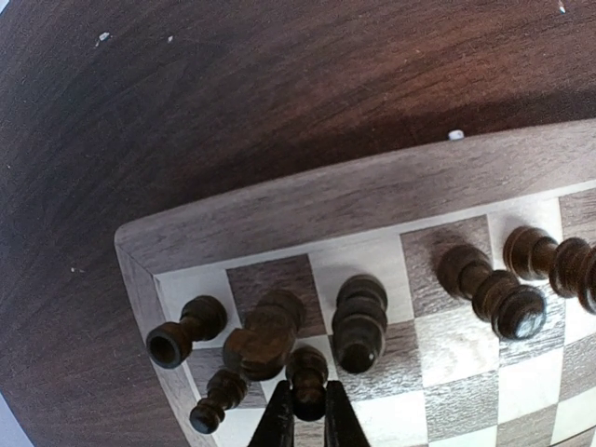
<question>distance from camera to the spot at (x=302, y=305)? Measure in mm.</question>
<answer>105 millimeters.</answer>
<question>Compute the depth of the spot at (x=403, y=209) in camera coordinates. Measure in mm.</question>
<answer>97 millimeters.</answer>
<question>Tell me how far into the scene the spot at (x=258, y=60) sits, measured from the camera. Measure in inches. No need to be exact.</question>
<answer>5 inches.</answer>
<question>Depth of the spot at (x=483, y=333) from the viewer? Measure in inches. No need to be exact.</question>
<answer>4 inches.</answer>
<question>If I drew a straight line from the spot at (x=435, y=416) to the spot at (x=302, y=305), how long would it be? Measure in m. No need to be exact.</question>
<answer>0.07 meters.</answer>
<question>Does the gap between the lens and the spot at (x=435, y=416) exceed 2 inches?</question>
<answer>Yes.</answer>
